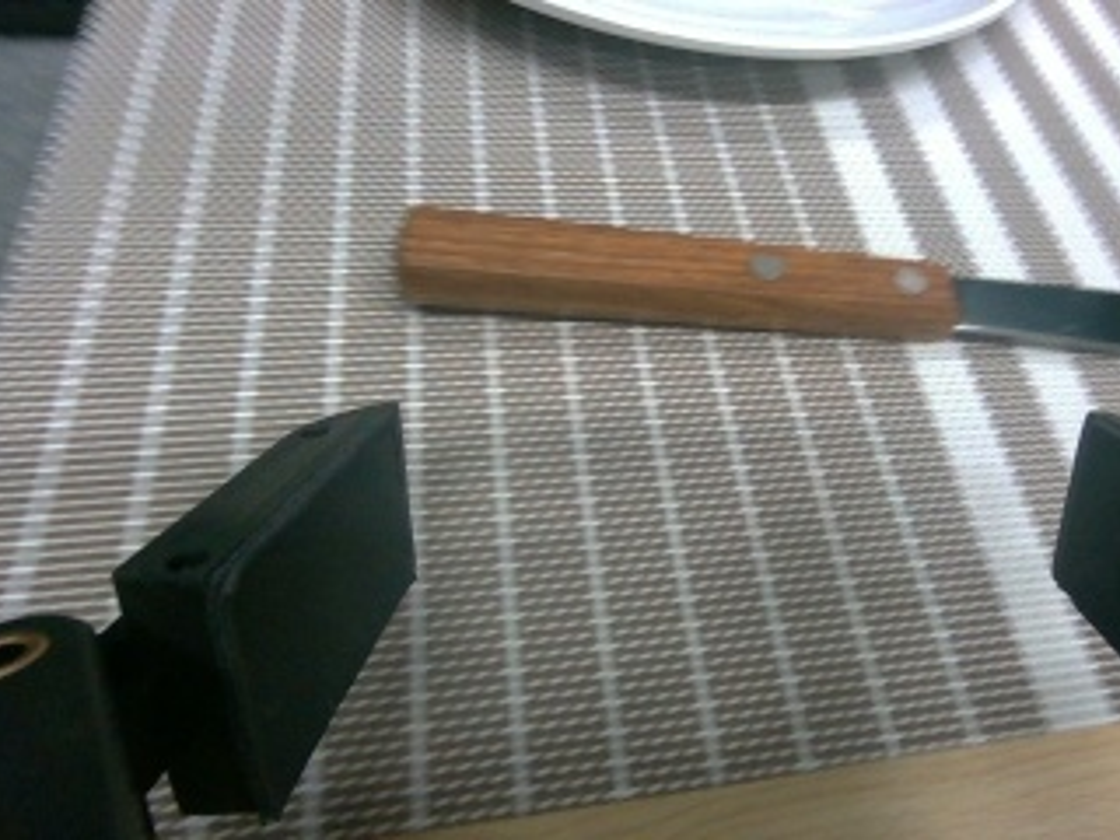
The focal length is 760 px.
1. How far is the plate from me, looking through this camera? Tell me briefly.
Roughly 15.9cm.
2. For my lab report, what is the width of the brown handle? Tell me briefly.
Around 1.5cm across.
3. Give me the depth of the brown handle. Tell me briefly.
The depth is 12.5cm.
